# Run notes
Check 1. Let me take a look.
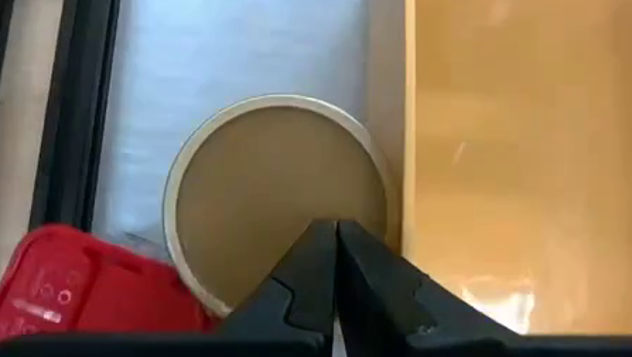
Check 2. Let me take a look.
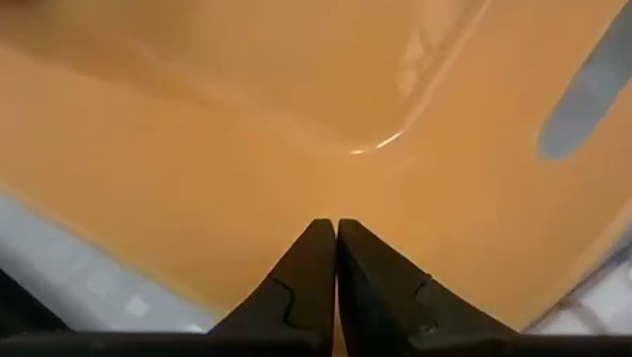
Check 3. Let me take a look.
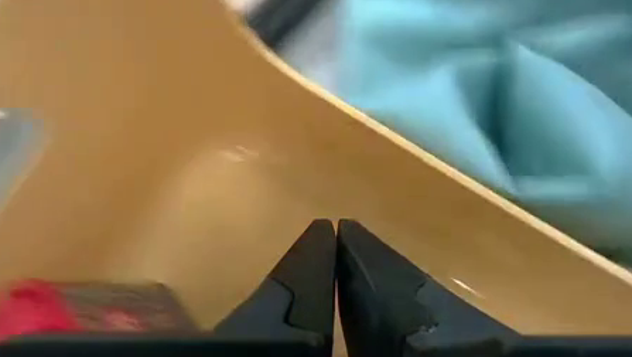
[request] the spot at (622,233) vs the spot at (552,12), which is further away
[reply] the spot at (552,12)
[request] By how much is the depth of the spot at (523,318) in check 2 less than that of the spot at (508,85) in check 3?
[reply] 5.4 centimetres
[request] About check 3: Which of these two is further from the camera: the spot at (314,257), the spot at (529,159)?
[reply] the spot at (529,159)
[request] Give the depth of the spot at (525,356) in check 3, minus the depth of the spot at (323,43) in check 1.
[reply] -19.8 centimetres
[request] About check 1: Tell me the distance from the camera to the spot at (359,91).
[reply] 23.1 centimetres
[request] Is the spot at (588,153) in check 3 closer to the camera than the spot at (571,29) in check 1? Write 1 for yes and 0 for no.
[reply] 1
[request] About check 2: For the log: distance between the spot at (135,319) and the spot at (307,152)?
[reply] 13.2 centimetres
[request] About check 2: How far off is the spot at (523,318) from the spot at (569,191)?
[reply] 3.0 centimetres
